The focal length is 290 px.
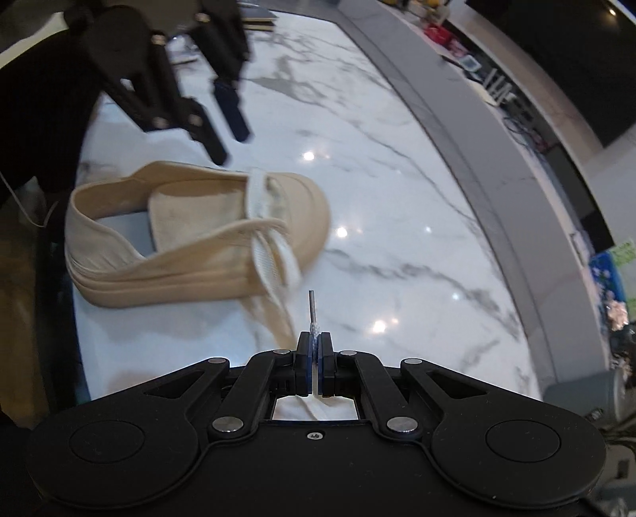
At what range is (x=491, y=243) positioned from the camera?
1.19m

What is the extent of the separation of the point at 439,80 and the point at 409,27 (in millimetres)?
501

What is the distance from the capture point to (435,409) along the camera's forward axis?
63 mm

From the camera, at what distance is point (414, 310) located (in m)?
0.34

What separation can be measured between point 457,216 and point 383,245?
18.6 centimetres

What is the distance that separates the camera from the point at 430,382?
7.5 centimetres

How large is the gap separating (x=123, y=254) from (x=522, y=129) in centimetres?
180.2

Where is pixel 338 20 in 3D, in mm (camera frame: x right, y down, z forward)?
(180, -1967, 1761)

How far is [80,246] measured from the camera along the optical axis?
0.16 metres

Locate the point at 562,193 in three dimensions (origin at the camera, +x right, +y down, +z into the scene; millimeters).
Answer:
(1328, -398, 1151)

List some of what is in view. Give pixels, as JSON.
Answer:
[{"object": "cream shoe", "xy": [190, 235]}, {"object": "lace", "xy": [314, 327]}]

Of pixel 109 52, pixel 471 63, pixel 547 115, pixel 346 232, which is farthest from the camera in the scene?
pixel 471 63

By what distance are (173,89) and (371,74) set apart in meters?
0.58

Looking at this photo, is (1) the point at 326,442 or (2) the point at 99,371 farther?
(2) the point at 99,371

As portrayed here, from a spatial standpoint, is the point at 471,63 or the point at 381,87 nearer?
the point at 381,87

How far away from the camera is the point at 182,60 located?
1.194 feet

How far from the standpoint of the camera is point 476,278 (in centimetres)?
40.9

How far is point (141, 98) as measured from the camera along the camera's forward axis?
0.429 feet
